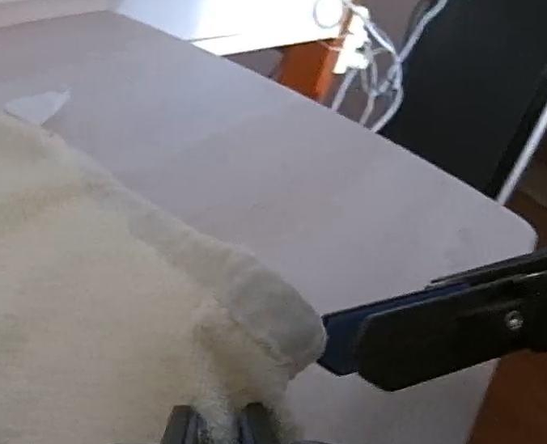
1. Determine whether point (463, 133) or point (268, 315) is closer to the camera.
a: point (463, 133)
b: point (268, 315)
b
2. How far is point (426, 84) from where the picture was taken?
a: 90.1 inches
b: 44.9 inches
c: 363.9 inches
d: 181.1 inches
b
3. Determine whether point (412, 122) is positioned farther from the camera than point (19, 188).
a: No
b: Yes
b
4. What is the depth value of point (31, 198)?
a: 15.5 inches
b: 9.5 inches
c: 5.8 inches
b
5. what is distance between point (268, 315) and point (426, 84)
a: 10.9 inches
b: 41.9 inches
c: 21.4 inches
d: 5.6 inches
b
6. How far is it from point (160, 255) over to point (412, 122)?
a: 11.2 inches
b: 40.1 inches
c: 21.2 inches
b
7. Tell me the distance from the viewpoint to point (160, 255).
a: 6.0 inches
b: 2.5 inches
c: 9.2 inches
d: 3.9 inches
c
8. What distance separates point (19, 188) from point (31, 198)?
0.4 inches
